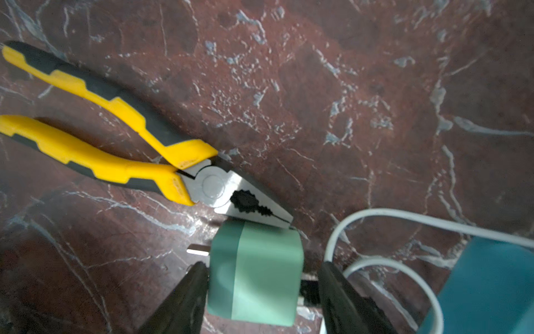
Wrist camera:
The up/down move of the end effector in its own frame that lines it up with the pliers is 1.5 inches up.
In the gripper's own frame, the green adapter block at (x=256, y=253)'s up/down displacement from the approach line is 0.5 inches up.
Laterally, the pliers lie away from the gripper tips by 1.3 inches left.
